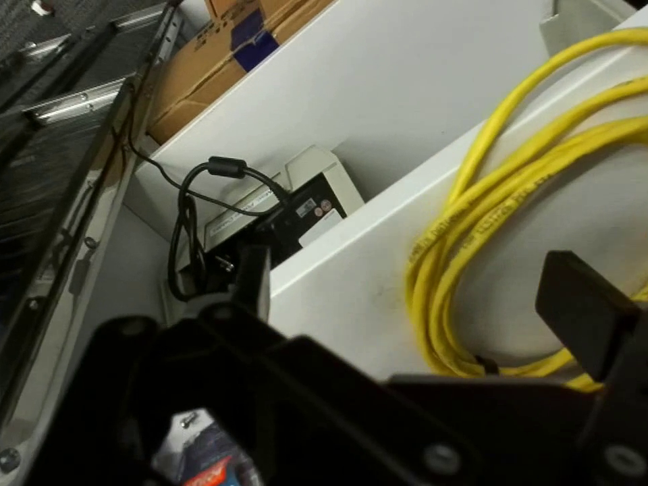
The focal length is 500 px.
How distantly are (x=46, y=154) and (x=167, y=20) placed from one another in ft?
2.06

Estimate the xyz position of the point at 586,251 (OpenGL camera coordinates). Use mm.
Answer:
(118, -4, -229)

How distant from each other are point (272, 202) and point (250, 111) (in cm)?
10.9

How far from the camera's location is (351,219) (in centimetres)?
20.8

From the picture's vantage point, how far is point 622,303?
5.03 inches

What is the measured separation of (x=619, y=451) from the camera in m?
0.07

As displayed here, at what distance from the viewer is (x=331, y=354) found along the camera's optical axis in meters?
0.09

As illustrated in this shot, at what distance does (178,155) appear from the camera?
0.51 metres

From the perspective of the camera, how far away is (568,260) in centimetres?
14.9

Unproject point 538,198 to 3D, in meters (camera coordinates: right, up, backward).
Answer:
(0.087, 0.018, -0.206)

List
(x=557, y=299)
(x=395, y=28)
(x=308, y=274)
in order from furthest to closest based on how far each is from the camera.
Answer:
(x=395, y=28), (x=308, y=274), (x=557, y=299)

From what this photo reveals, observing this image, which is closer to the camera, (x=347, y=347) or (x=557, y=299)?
(x=557, y=299)

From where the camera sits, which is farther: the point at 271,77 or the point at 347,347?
the point at 271,77

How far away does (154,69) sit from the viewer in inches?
29.84

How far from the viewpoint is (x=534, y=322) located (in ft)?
0.82

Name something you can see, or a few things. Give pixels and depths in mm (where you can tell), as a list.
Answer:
- worktop (341, 303): 215 mm
- yellow cable (476, 219)

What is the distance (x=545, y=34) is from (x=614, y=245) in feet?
1.12

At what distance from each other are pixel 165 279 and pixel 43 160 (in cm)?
19.2
